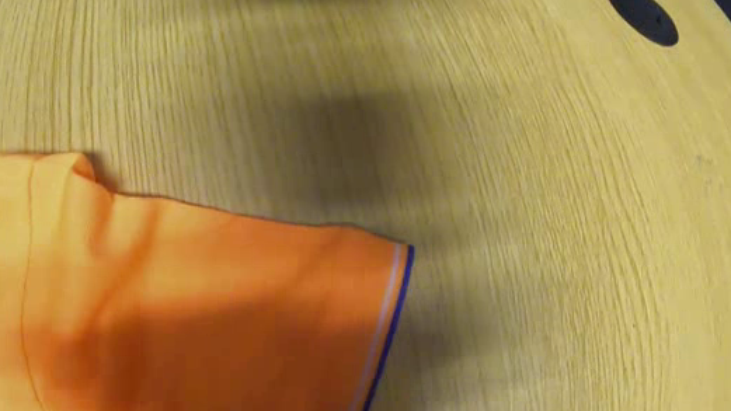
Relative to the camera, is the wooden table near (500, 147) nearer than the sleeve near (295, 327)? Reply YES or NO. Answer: NO
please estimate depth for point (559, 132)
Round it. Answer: ~17 cm
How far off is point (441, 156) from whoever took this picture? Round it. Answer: ~16 cm
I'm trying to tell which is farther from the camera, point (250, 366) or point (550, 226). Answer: point (550, 226)
